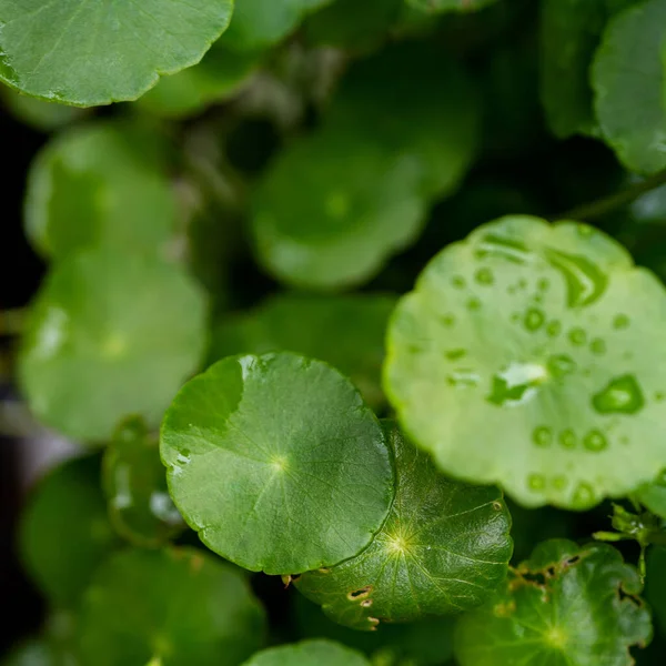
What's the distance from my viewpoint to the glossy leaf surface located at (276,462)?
158 mm
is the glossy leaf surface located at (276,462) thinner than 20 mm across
nope
